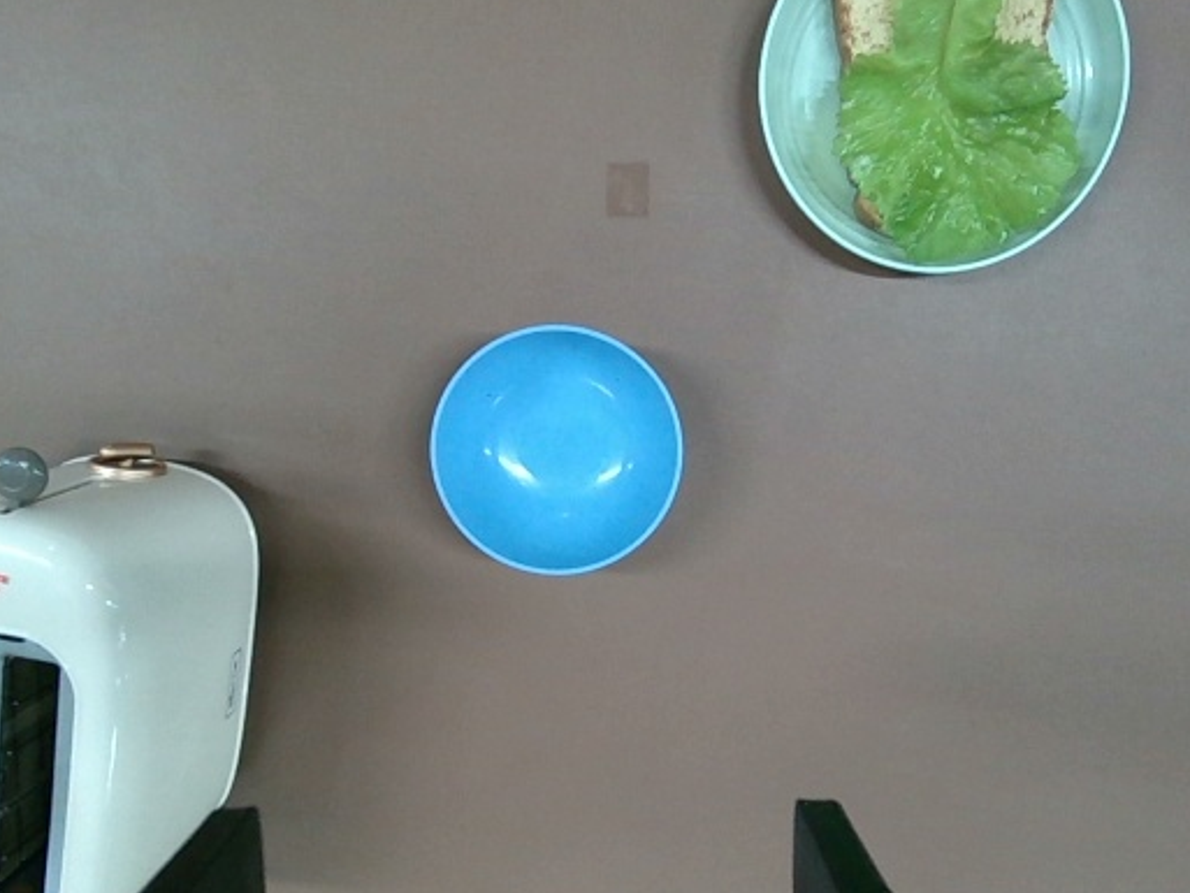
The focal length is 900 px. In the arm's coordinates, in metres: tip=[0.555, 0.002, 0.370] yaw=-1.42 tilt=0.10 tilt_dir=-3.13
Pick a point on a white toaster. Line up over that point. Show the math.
White toaster: pixel (96, 604)
Going straight down, the gripper lands at: (580, 474)
Gap right in the picture ≈ -0.208 m
Gap up in the picture ≈ -0.028 m
Picture right, in the arm's axes = (cos(yaw), sin(yaw)) = (cos(-1.42), sin(-1.42)) = (0.150, -0.989)
Picture up, in the arm's axes = (-sin(yaw), cos(yaw)) = (0.989, 0.150)
Move = gap right × picture right + gap up × picture up = -0.208 × (0.150, -0.989) + (-0.028) × (0.989, 0.150) = (-0.059, 0.202) m
New position = tip + move = (0.555, 0.002) + (-0.059, 0.202) = (0.496, 0.204) m
Distance to move = √((-0.059)² + 0.202²) = 0.210 m
Lined up before the move (within 0.02 m)? 0.210 ≥ 0.02, so no
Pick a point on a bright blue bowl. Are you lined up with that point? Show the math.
Bright blue bowl: pixel (560, 446)
Going straight down, the gripper lands at: (580, 474)
Gap right in the picture ≈ -0.011 m
Gap up in the picture ≈ 0.016 m
Picture right, in the arm's axes = (cos(yaw), sin(yaw)) = (cos(-1.42), sin(-1.42)) = (0.150, -0.989)
Picture up, in the arm's axes = (-sin(yaw), cos(yaw)) = (0.989, 0.150)
Move = gap right × picture right + gap up × picture up = -0.011 × (0.150, -0.989) + 0.016 × (0.989, 0.150) = (0.014, 0.013) m
New position = tip + move = (0.555, 0.002) + (0.014, 0.013) = (0.569, 0.015) m
Distance to move = √(0.014² + 0.013²) = 0.019 m
Lined up (within 0.02 m)? 0.019 < 0.02, so yes
